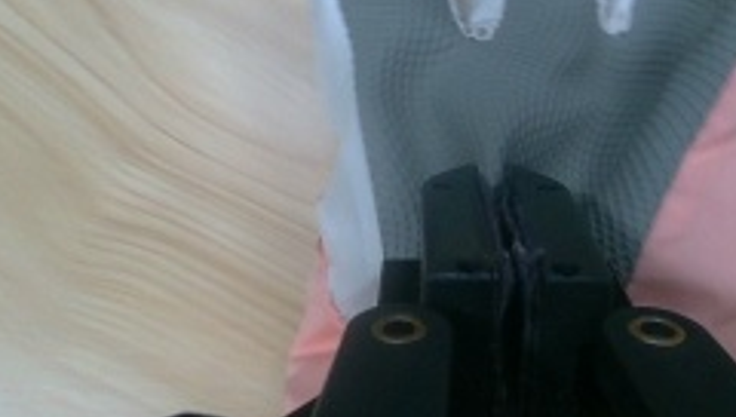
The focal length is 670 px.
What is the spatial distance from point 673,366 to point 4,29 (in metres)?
0.19

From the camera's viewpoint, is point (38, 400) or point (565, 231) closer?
point (565, 231)

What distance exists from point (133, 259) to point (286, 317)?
3.9 centimetres

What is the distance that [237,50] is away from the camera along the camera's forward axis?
17.6 centimetres

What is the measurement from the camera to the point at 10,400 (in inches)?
6.00

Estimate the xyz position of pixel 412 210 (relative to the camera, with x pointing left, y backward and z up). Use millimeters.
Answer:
(-8, -113, 0)

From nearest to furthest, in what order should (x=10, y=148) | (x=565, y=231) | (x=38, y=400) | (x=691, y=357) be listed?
(x=691, y=357) < (x=565, y=231) < (x=38, y=400) < (x=10, y=148)

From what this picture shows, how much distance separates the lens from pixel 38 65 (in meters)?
0.18

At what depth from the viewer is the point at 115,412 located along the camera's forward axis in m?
0.15

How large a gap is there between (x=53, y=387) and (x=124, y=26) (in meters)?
0.09

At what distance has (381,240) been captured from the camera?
0.11m

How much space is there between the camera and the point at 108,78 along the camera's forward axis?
17.7cm

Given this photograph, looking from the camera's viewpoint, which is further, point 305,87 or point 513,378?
point 305,87

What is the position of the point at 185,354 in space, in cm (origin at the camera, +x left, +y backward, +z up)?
(4.0, -15.2, -3.2)

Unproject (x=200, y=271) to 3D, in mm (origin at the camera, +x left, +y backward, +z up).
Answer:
(38, -158, -14)

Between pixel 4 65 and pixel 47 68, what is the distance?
1.2 cm

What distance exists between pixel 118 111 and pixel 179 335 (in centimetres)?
6.0

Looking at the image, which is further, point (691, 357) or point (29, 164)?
point (29, 164)

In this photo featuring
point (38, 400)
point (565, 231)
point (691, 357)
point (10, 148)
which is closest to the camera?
point (691, 357)

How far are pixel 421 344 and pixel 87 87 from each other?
140 mm

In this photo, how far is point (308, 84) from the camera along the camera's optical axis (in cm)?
17.1

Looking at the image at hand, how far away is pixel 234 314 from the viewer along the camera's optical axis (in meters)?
0.15

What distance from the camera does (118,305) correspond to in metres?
0.16
